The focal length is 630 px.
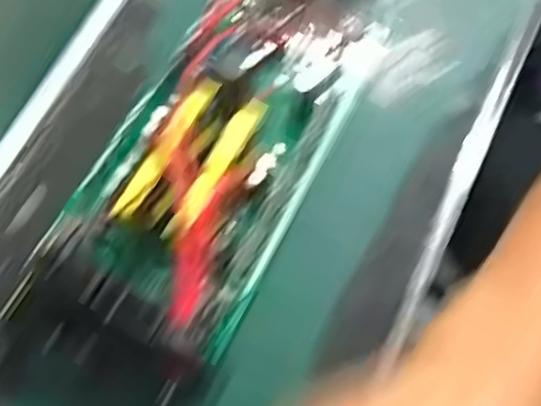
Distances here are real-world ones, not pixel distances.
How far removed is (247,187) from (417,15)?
0.189 m

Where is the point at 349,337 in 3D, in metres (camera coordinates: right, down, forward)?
(0.046, 0.080, 0.384)

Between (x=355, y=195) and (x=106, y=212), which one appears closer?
(x=106, y=212)

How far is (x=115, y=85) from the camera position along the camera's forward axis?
0.440m

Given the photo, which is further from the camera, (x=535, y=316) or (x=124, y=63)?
(x=124, y=63)

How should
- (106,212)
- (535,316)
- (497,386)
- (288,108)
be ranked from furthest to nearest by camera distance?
1. (288,108)
2. (106,212)
3. (535,316)
4. (497,386)

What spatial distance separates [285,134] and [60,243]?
0.161 m

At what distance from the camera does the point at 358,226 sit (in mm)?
424

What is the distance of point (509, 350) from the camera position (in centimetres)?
27.8

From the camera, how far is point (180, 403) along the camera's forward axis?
0.364 meters

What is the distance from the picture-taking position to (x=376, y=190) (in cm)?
42.6

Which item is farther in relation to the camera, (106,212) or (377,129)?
(377,129)

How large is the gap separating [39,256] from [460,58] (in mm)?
307

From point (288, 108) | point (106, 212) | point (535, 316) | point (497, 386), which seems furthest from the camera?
point (288, 108)

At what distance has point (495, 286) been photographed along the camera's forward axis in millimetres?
300

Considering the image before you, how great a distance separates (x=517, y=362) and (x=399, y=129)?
19.0 centimetres

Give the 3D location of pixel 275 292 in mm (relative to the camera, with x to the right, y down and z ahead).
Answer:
(3, 56, 402)

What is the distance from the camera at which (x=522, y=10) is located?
1.570ft

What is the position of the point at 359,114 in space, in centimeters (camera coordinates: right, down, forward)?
(5.8, -5.8, 42.1)

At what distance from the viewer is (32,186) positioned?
1.311 ft

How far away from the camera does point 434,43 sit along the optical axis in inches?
17.50

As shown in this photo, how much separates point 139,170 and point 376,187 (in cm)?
15.8

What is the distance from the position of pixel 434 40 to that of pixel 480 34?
4.2 centimetres
